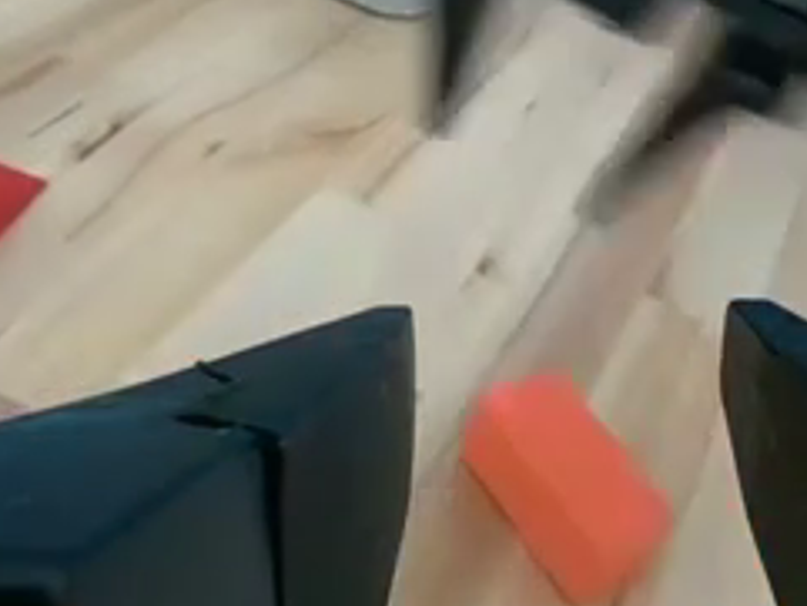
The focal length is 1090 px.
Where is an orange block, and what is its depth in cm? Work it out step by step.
Position in the image: (567, 483)
Edges: (486, 394), (642, 577)
Size in pixels = sqrt((642 - 486)**2 + (577 - 394)**2) = 240 px
Actual size ~ 6.9 cm
Distance from the camera = focal length * actual size / size in pixels = 1090 * 6.9 / 240 = 31.3 cm
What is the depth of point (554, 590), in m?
0.316
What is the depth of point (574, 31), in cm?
58.1
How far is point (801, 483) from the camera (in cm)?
8.5
